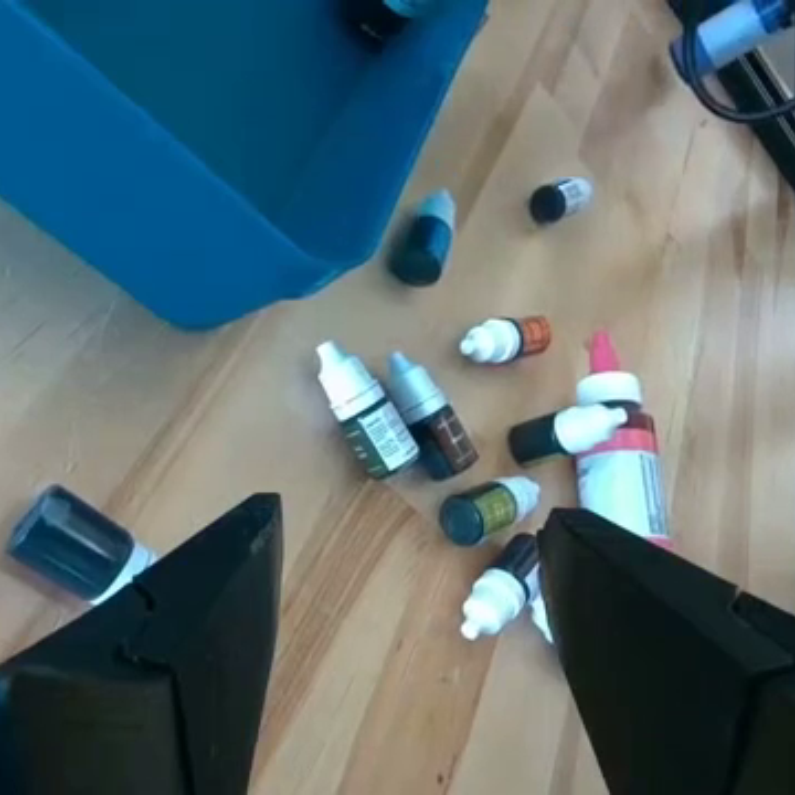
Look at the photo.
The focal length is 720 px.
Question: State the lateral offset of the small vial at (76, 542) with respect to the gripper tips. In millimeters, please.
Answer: About 76 millimeters left, I think.

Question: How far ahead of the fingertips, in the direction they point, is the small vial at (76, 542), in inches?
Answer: Something like 2.0 inches.

